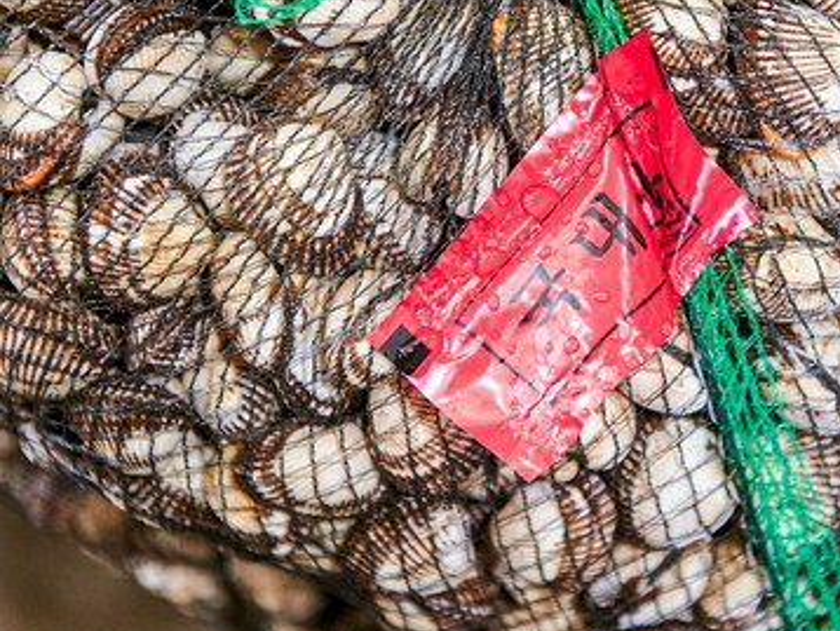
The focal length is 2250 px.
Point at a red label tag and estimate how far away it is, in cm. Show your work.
Position in the image: (566, 266)
Edge pixels: (463, 425), (674, 102)
Apparent size = sqrt((674 - 463)**2 + (425 - 102)**2) = 386 px
Actual size ~ 8.4 cm
Distance from the camera = focal length * actual size / apparent size = 2250 * 8.4 / 386 = 49.0 cm
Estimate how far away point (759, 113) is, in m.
0.494
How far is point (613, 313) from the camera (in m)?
0.489
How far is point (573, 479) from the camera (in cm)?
50.3
